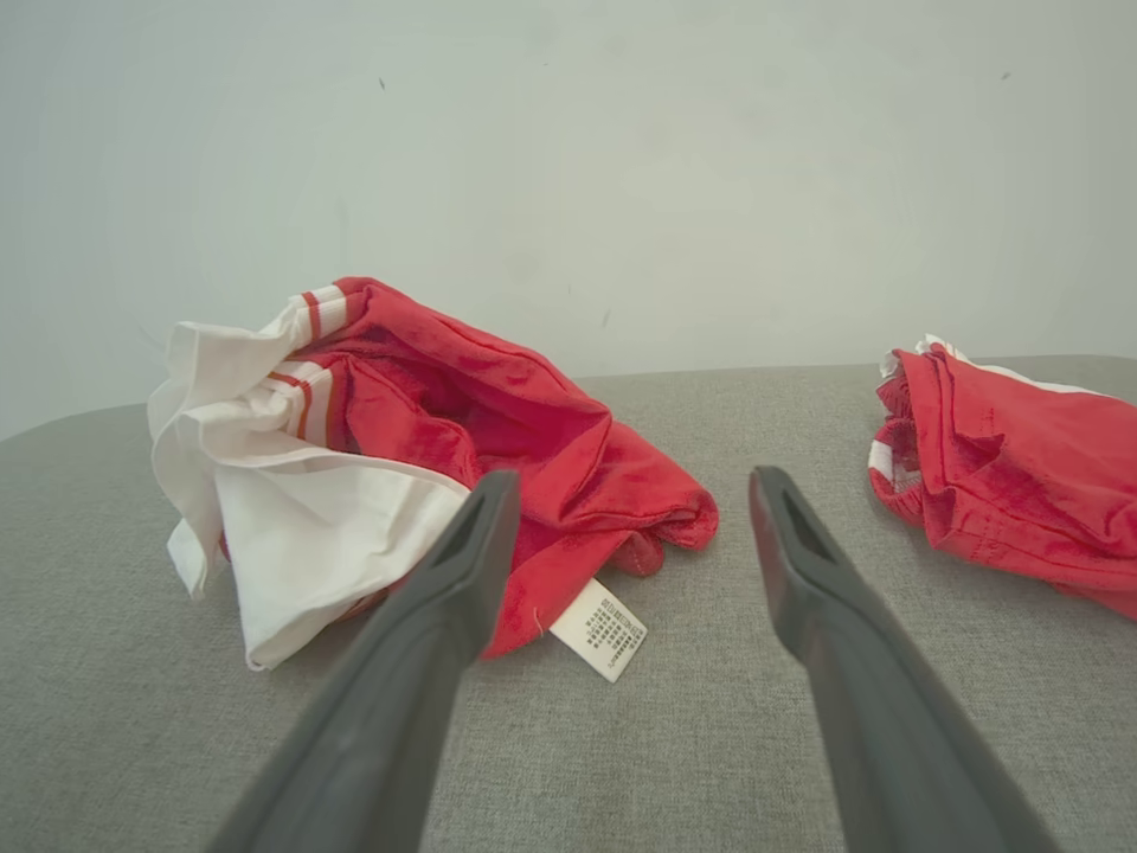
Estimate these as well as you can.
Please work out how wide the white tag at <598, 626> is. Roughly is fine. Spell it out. three centimetres
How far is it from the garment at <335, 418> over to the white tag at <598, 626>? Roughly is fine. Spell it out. fourteen centimetres
